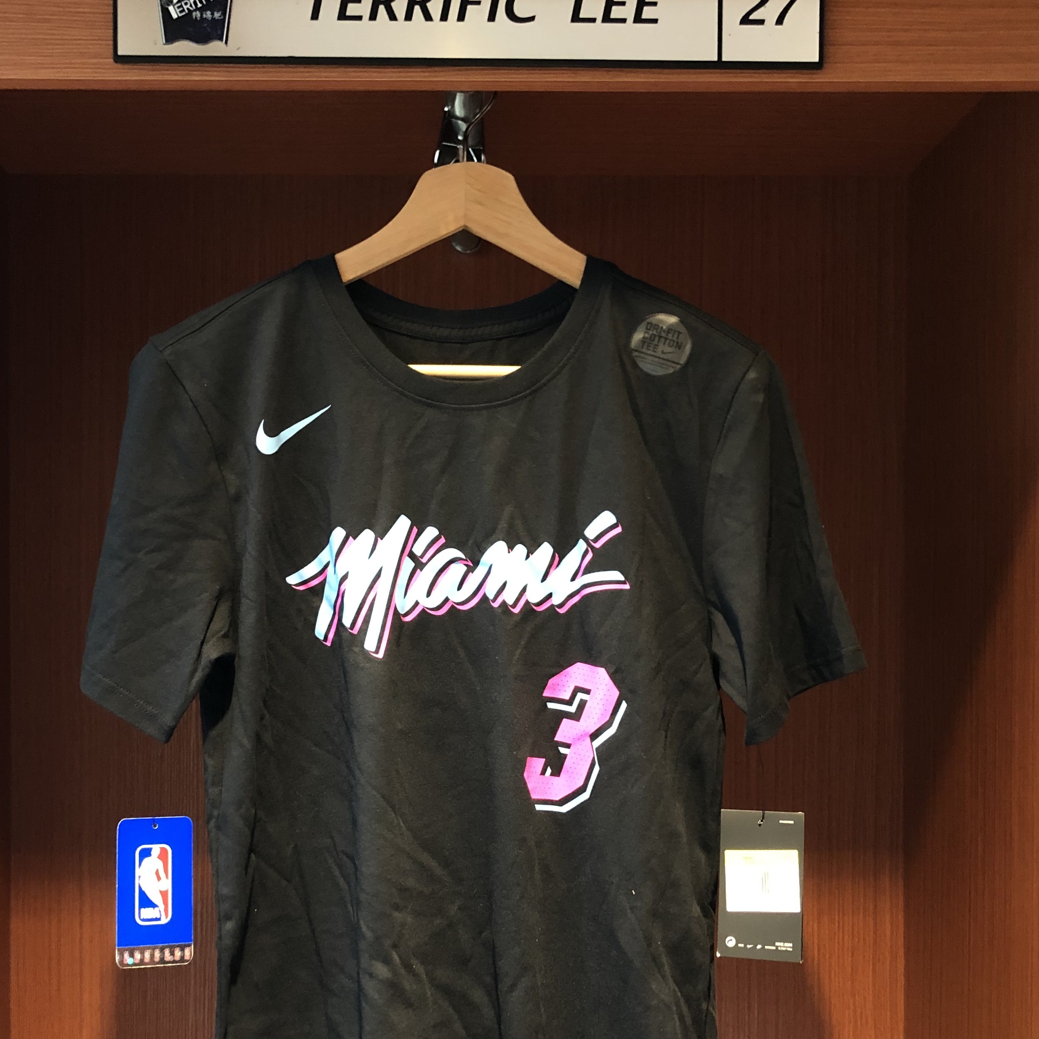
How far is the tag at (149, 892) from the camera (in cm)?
94.0
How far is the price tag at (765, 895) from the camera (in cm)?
94.0
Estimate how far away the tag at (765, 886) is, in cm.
94.0
